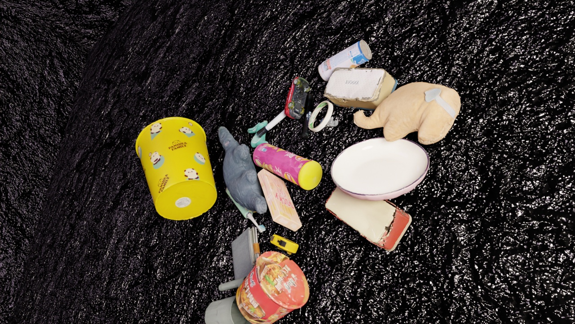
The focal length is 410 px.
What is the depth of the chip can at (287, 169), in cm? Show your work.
Edges: (255, 147), (320, 180)
Physical size across the line of sight ≈ 18.7 cm
Size in pixels = √((320 − 255)² + (180 − 147)²) = 73 px
Depth = focal length × physical size / size in pixels = 410 × 18.7 / 73 = 105.0 cm
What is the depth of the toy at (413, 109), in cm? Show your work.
Edges: (353, 114), (453, 123)
Physical size across the line of sight ≈ 20.8 cm
Size in pixels = √((453 − 353)² + (123 − 114)²) = 100 px
Depth = focal length × physical size / size in pixels = 410 × 20.8 / 100 = 85.3 cm
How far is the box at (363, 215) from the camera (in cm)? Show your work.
Edges: (332, 191), (402, 237)
Physical size across the line of sight ≈ 16.8 cm
Size in pixels = √((402 − 332)² + (237 − 191)²) = 84 px
Depth = focal length × physical size / size in pixels = 410 × 16.8 / 84 = 82.0 cm
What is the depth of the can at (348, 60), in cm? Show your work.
Edges: (319, 74), (369, 48)
Physical size across the line of sight ≈ 14.6 cm
Size in pixels = √((369 − 319)² + (74 − 48)²) = 56 px
Depth = focal length × physical size / size in pixels = 410 × 14.6 / 56 = 106.9 cm
